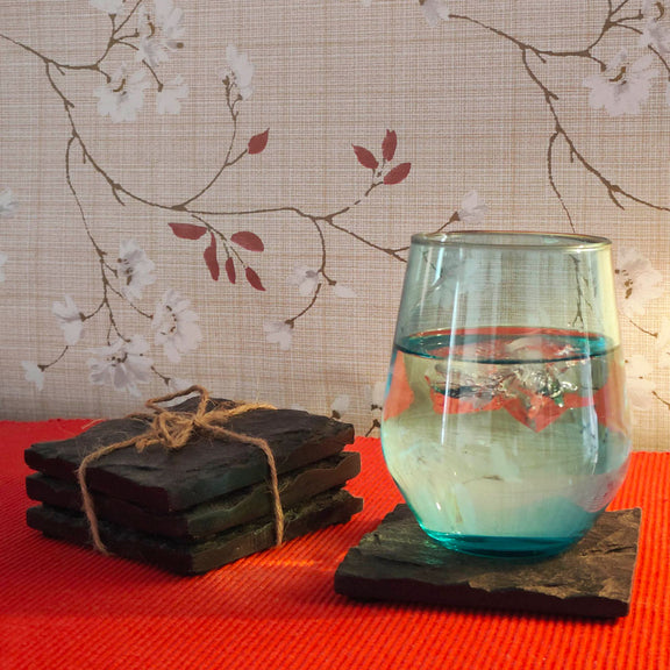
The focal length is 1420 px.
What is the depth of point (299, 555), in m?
0.549
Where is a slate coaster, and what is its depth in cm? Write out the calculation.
Position in the image: (209, 510)
Opposite edges: (30, 498), (358, 472)
Size in pixels = sqrt((358 - 30)**2 + (498 - 472)**2) = 329 px
Actual size ~ 12.6 cm
Distance = focal length * actual size / size in pixels = 1420 * 12.6 / 329 = 54.4 cm
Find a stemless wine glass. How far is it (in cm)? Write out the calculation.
Position in the image: (507, 390)
Opposite edges: (505, 555), (507, 234)
Size in pixels = sqrt((507 - 505)**2 + (555 - 234)**2) = 321 px
Actual size ~ 11.1 cm
Distance = focal length * actual size / size in pixels = 1420 * 11.1 / 321 = 49.1 cm
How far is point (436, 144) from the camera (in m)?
0.726
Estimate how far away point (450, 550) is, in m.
0.517
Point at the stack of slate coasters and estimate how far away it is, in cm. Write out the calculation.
Position in the image: (197, 487)
Opposite edges: (29, 497), (357, 474)
Size in pixels = sqrt((357 - 29)**2 + (497 - 474)**2) = 329 px
Actual size ~ 12.6 cm
Distance = focal length * actual size / size in pixels = 1420 * 12.6 / 329 = 54.4 cm
